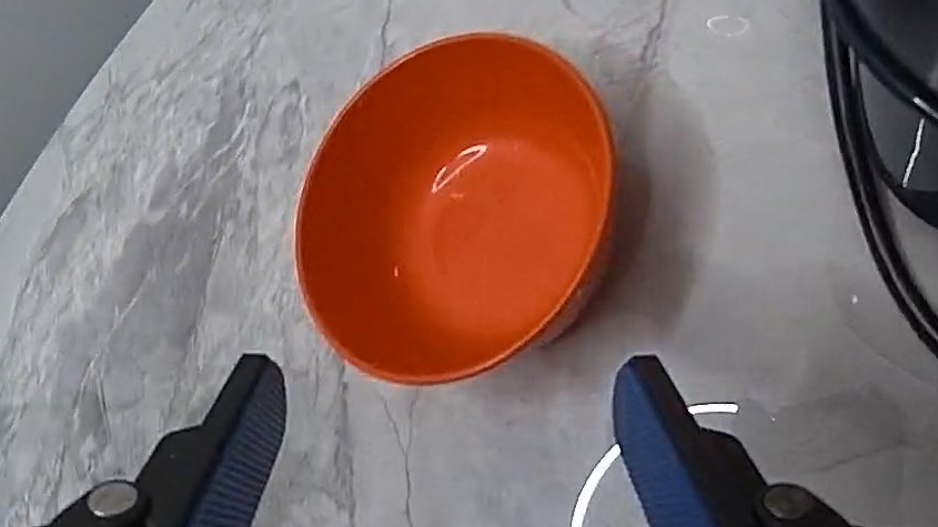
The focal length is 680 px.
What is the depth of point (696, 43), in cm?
23.3
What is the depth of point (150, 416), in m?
0.332
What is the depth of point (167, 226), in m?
0.379
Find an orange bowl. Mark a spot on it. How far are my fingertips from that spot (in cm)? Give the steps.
Where the fingertips would meet: at (451, 380), depth: about 12.9 cm
Orange bowl: at (456, 199), depth: about 25.2 cm
Forward = object depth - fingertip depth = 25.2 - 12.9 = 12.3 cm
Right of the fingertips: about 0.3 cm
Down from the fingertips: about -3.4 cm
Straight-line distance = sqrt(forward^2 + right^2 + down^2) = sqrt(12.3^2 + 0.3^2 + (-3.4)^2) = 12.8 cm
